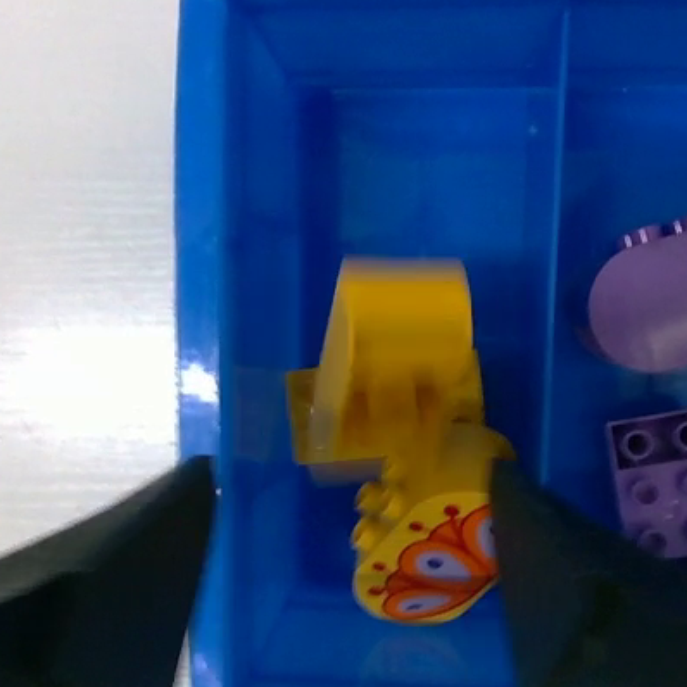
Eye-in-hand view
Which way must the small purple brick at (661, 453) move to reach the blue tray at (496, 123), left or right?
(A) left (B) right
(A) left
Would a 2 centimeters advance of the gripper push its fingertips past the spot where they're even with the small purple brick at (661, 453)?
(A) Yes (B) No
(B) No
If someone slid the small purple brick at (661, 453) over to the blue tray at (496, 123), would it travel up or down in the frame?
(A) up (B) down
(A) up
Does moving the gripper forward 6 centimeters result in the fingertips passing the blue tray at (496, 123)?
(A) Yes (B) No
(B) No
